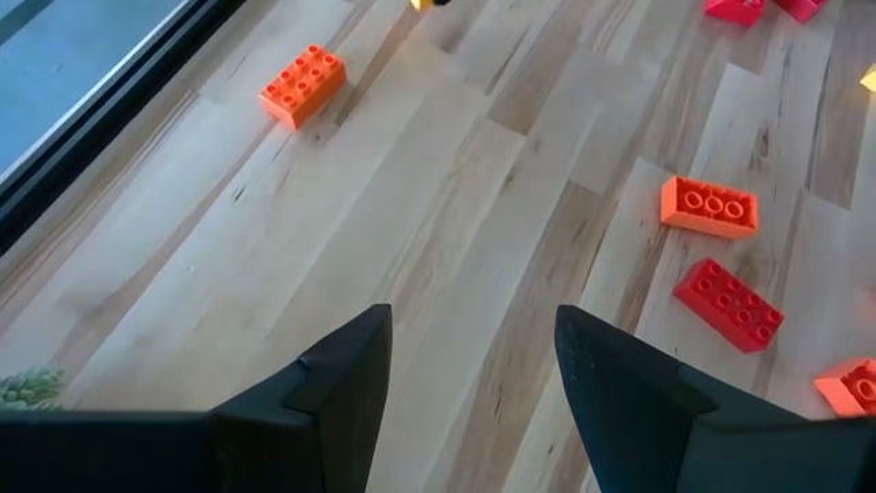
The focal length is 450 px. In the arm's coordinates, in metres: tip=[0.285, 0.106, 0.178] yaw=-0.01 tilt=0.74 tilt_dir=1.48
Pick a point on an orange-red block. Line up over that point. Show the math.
Orange-red block: at (713, 210)
Where the gripper would land: (437, 391)
Offset right in the image: about 0.206 m
Offset up in the image: about 0.128 m
Image right, in the arm's axes = (cos(yaw), sin(yaw)) = (cos(-0.01), sin(-0.01)) = (1.000, -0.010)
Image up, in the arm's axes = (-sin(yaw), cos(yaw)) = (0.010, 1.000)
Move = offset right * image right + offset up * image up = 0.206 * (1.000, -0.010) + 0.128 * (0.010, 1.000) = (0.207, 0.126) m
Goal = tip + move = (0.285, 0.106) + (0.207, 0.126) = (0.492, 0.232) m
Length of the move = sqrt(0.207^2 + 0.126^2) = 0.242 m
Already lined up (within 0.02 m)? 0.242 >= 0.02, so no
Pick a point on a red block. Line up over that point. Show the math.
Red block: at (728, 306)
Where the gripper would land: (437, 391)
Offset right in the image: about 0.199 m
Offset up in the image: about 0.055 m
Image right, in the arm's axes = (cos(yaw), sin(yaw)) = (cos(-0.01), sin(-0.01)) = (1.000, -0.010)
Image up, in the arm's axes = (-sin(yaw), cos(yaw)) = (0.010, 1.000)
Move = offset right * image right + offset up * image up = 0.199 * (1.000, -0.010) + 0.055 * (0.010, 1.000) = (0.200, 0.053) m
Goal = tip + move = (0.285, 0.106) + (0.200, 0.053) = (0.485, 0.159) m
Length of the move = sqrt(0.200^2 + 0.053^2) = 0.207 m
Already lined up (within 0.02 m)? 0.207 >= 0.02, so no
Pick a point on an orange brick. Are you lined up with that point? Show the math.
Orange brick: at (846, 382)
Where the gripper would land: (437, 391)
Offset right in the image: about 0.269 m
Offset up in the image: about 0.005 m
Image right, in the arm's axes = (cos(yaw), sin(yaw)) = (cos(-0.01), sin(-0.01)) = (1.000, -0.010)
Image up, in the arm's axes = (-sin(yaw), cos(yaw)) = (0.010, 1.000)
Move = offset right * image right + offset up * image up = 0.269 * (1.000, -0.010) + 0.005 * (0.010, 1.000) = (0.269, 0.002) m
Goal = tip + move = (0.285, 0.106) + (0.269, 0.002) = (0.554, 0.108) m
Length of the move = sqrt(0.269^2 + 0.002^2) = 0.269 m
Lined up (within 0.02 m)? 0.269 >= 0.02, so no
